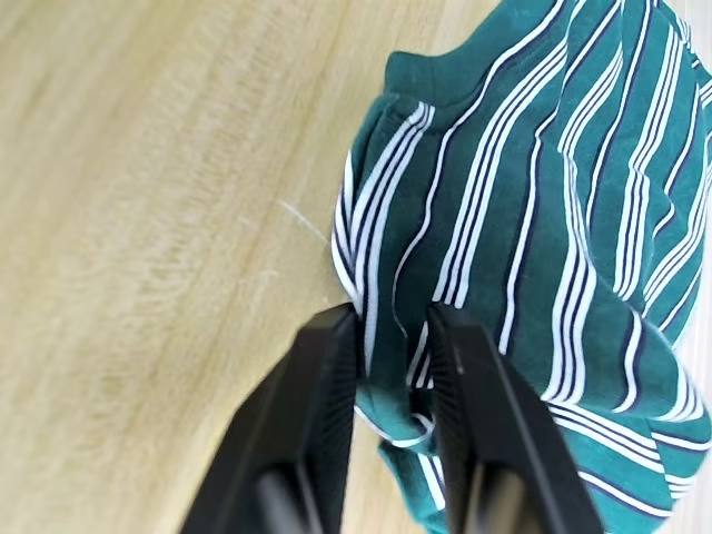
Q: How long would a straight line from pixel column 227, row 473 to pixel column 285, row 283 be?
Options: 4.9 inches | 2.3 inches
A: 2.3 inches
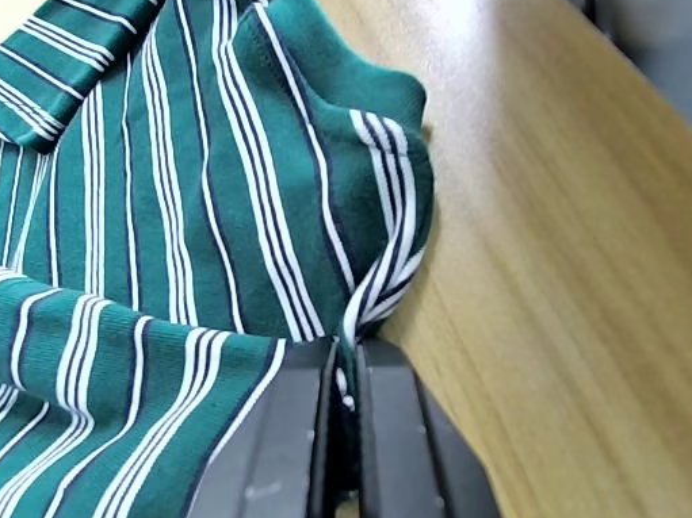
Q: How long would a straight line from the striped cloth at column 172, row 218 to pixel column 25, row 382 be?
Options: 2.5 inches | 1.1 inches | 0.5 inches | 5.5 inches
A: 2.5 inches
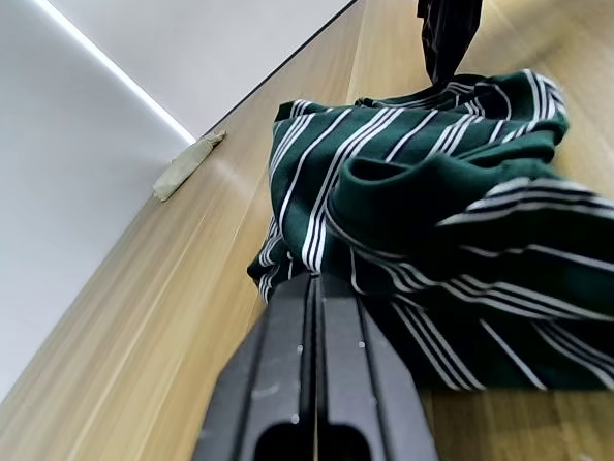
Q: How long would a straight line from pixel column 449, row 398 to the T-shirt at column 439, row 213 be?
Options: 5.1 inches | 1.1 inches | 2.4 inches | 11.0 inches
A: 2.4 inches
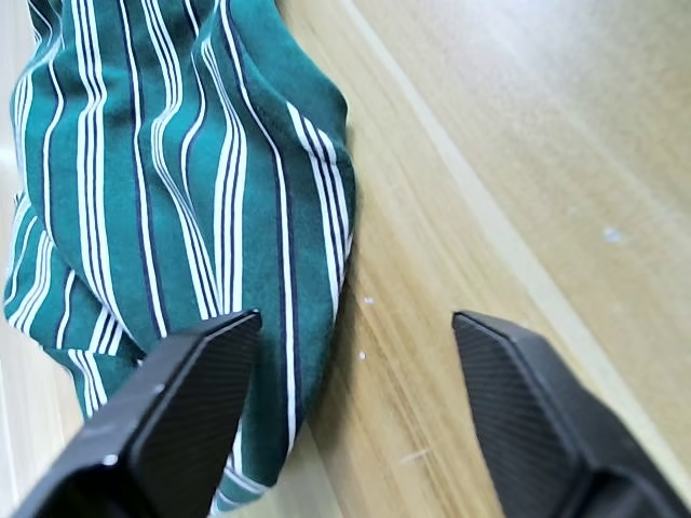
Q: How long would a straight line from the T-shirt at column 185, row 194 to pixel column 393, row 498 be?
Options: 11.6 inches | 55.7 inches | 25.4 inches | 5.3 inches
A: 5.3 inches
